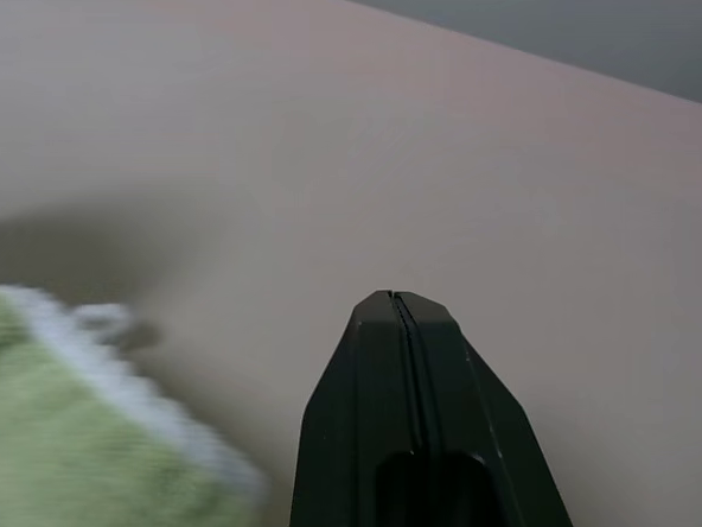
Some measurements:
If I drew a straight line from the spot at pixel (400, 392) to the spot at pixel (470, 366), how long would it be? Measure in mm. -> Roughly 12 mm
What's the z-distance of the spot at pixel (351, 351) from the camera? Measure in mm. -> Roughly 72 mm
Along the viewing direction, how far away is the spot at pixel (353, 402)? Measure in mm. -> Roughly 63 mm
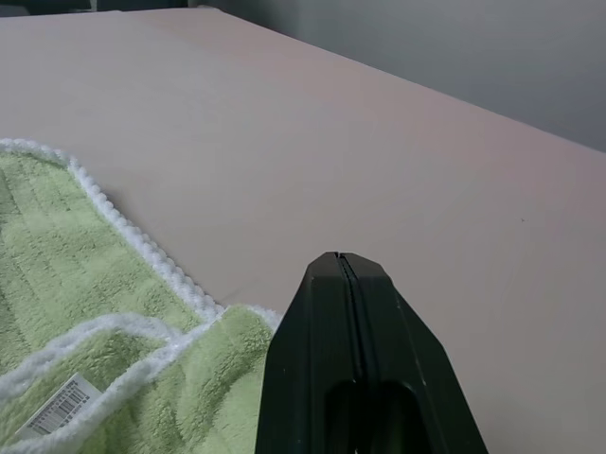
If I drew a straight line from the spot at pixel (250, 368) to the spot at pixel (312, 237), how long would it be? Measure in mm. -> Roughly 114 mm
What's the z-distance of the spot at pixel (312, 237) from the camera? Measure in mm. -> Roughly 240 mm
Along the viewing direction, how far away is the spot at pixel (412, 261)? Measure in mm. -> Roughly 231 mm
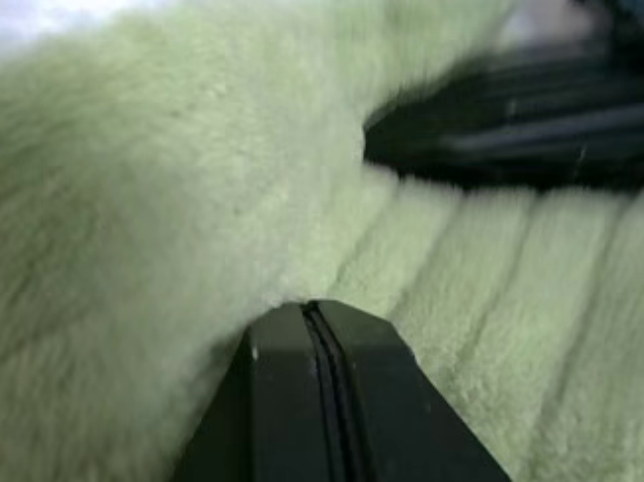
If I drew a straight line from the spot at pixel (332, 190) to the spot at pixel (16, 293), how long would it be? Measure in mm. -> Roughly 56 mm
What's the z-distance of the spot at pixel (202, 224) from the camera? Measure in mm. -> Roughly 83 mm
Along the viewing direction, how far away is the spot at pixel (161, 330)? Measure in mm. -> Roughly 77 mm
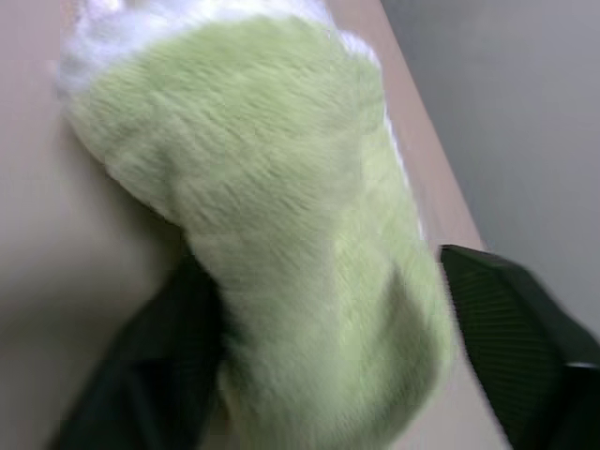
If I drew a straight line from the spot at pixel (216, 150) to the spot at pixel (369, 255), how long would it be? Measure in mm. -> Roughly 52 mm
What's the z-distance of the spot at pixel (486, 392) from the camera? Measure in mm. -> Roughly 82 mm
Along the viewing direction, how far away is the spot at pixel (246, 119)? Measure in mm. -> Roughly 65 mm
